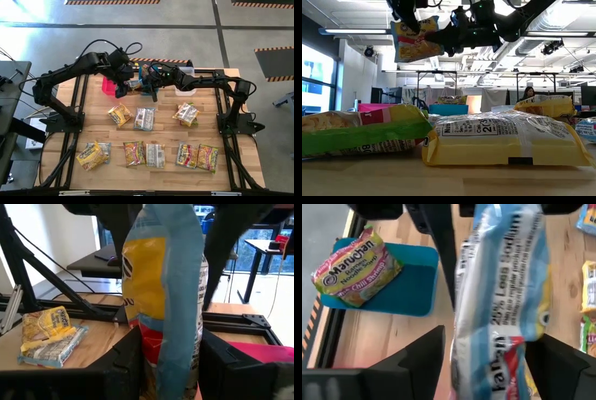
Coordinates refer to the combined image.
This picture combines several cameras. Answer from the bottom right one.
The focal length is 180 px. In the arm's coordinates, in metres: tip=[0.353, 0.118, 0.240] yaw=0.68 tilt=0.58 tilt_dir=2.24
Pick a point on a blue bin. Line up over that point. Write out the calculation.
Blue bin: pixel (412, 286)
Spot straight below the gripper: (486, 334)
Offset right in the picture ≈ -0.127 m
Offset up in the picture ≈ 0.112 m
Picture right, in the arm's axes = (cos(yaw), sin(yaw)) = (cos(0.68), sin(0.68)) = (0.778, 0.629)
Picture up, in the arm's axes = (-sin(yaw), cos(yaw)) = (-0.629, 0.778)
Move = offset right × picture right + offset up × picture up = -0.127 × (0.778, 0.629) + 0.112 × (-0.629, 0.778) = (-0.169, 0.007) m
New position = tip + move = (0.353, 0.118) + (-0.169, 0.007) = (0.184, 0.125) m
Length of the move = √((-0.169)² + 0.007²) = 0.169 m
Lined up to begin with (within 0.02 m)? 0.169 ≥ 0.02, so no
